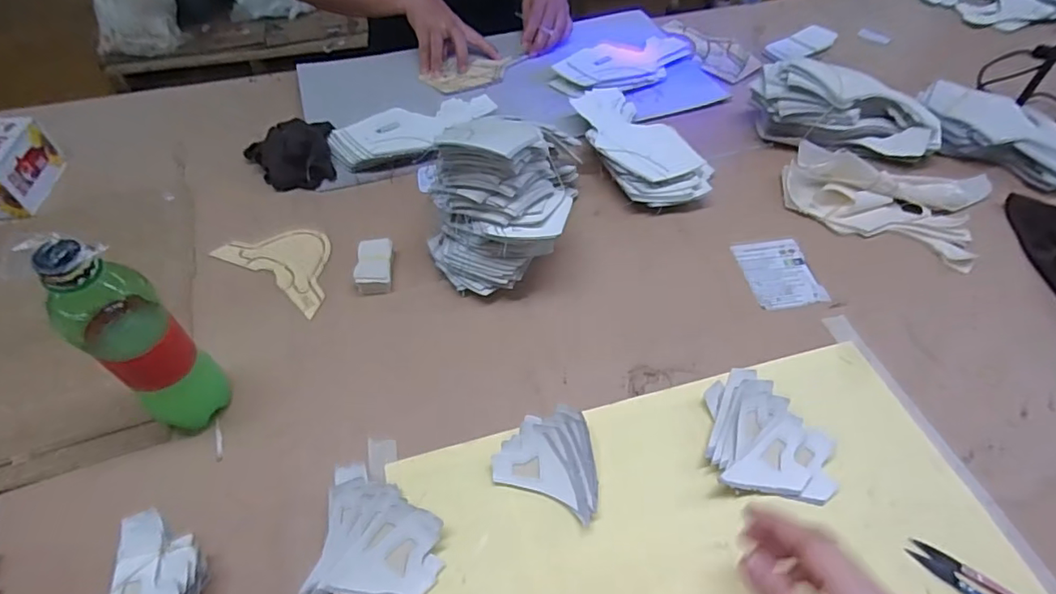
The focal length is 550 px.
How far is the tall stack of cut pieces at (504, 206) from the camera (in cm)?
53.9
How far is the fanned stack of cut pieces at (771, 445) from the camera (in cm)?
45.2
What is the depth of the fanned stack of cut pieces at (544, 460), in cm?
45.2
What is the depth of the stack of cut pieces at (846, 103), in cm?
68.7
